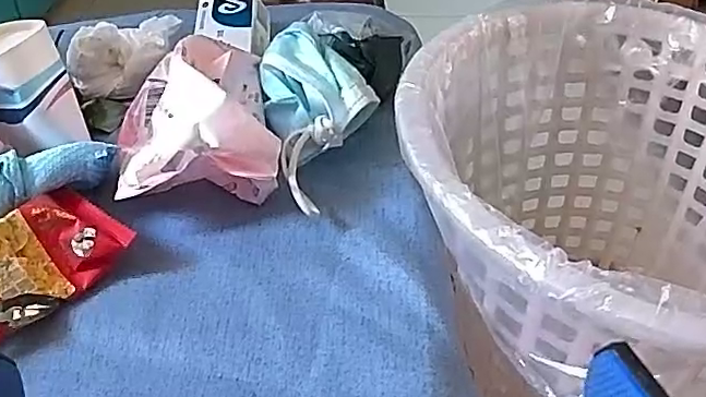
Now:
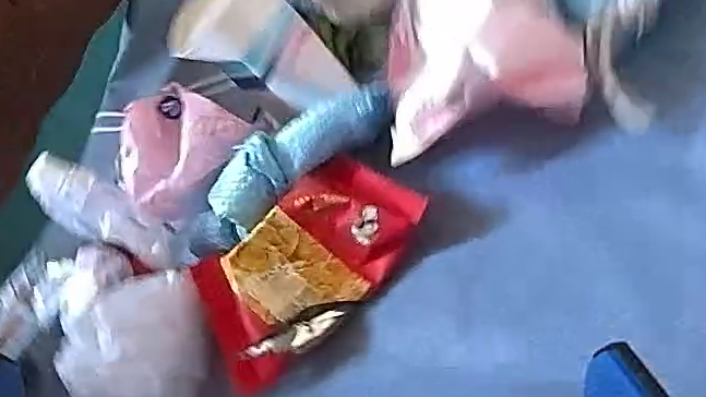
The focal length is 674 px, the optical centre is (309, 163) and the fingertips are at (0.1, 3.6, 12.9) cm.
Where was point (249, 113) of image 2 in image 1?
[1, 137]
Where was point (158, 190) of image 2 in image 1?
out of view
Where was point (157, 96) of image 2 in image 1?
out of view
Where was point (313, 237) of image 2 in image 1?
[39, 241]
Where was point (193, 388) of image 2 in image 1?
out of view
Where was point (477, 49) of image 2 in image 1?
[204, 129]
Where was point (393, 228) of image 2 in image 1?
[105, 248]
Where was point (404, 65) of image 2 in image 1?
[132, 138]
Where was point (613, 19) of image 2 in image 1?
[307, 137]
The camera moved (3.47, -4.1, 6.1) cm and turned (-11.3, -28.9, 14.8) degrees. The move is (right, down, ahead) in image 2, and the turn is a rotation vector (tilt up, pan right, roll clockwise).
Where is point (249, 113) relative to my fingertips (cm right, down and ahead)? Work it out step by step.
Match in image 1: (1, 137)
Lens distortion: too large to triangulate
Estimated depth ≈ 30.3 cm
Right of the camera = (x - centre x) × depth / focal length = (249 - 309) × 30.3 / 674 = -2.7 cm
Down from the camera = (y - centre y) × depth / focal length = (113 - 163) × 30.3 / 674 = -2.2 cm
From the fingertips = (right, down, depth) - fingertips = (-2.7, -2.2, 30.3) - (0.1, 3.6, 12.9) = (-2.8, -5.8, 17.4) cm
Would closing now pinch that exact spot? no
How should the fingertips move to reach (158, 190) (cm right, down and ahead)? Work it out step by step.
Match in image 1: out of view, so can't triangulate
Estimated depth ≈ 29.8 cm
Right of the camera = (x - centre x) × depth / focal length = (158 - 309) × 29.8 / 674 = -6.7 cm
Down from the camera = (y - centre y) × depth / focal length = (190 - 163) × 29.8 / 674 = 1.2 cm
From the fingertips = (right, down, depth) - fingertips = (-6.7, 1.2, 29.8) - (0.1, 3.6, 12.9) = (-6.8, -2.4, 16.9) cm
Would closing now pinch that exact spot? no
